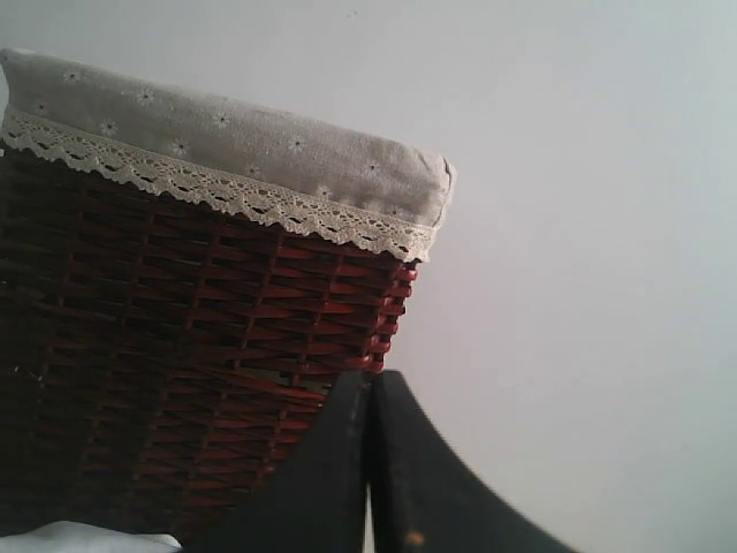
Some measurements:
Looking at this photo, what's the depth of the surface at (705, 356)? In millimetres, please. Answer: 666 millimetres
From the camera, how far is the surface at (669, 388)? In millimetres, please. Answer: 674 millimetres
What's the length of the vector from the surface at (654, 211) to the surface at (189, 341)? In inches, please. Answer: 20.5 inches
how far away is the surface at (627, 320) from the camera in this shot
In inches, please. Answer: 26.1 inches
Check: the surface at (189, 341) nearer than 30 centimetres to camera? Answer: no
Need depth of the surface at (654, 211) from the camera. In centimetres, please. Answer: 64.2 centimetres
